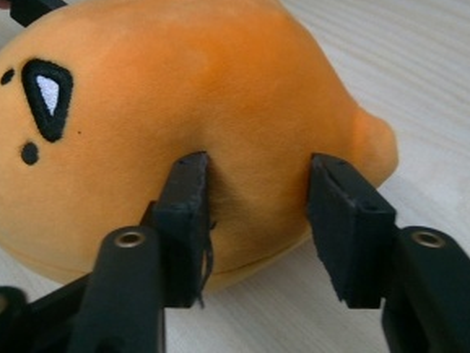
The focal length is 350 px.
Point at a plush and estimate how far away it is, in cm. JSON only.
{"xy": [156, 74], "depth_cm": 8.6}
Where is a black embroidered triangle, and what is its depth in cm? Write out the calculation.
Location: (46, 78)
Endpoints: (40, 60), (63, 128)
Size in the image = sqrt((63 - 40)^2 + (128 - 60)^2) = 72 px
Physical size: about 1.9 cm
Depth = focal length * physical size / size in the image = 350 * 1.9 / 72 = 9.2 cm
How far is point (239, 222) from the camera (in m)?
0.099
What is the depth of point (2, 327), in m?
0.051
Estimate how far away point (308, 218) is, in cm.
10.2
